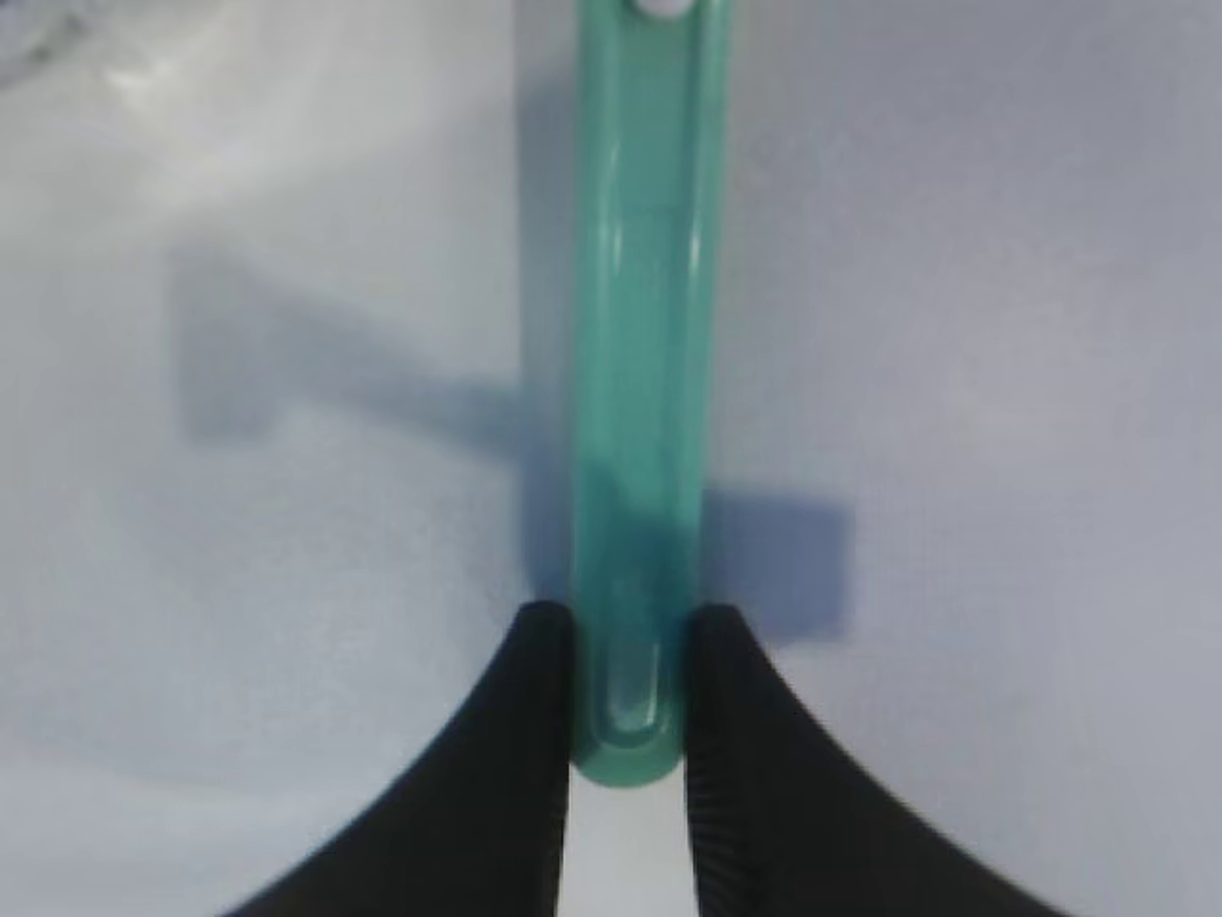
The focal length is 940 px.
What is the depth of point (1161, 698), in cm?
13.2
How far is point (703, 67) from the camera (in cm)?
10.5
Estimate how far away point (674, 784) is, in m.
0.133
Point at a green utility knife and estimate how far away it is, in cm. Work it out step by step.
Location: (652, 52)
Edges: (579, 392), (705, 393)
Apparent span = √((705 − 579)² + (393 − 392)²) = 126 px
Physical span ≈ 1.5 cm
Distance = focal length × physical span ÷ apparent span = 940 × 1.5 ÷ 126 = 11.2 cm
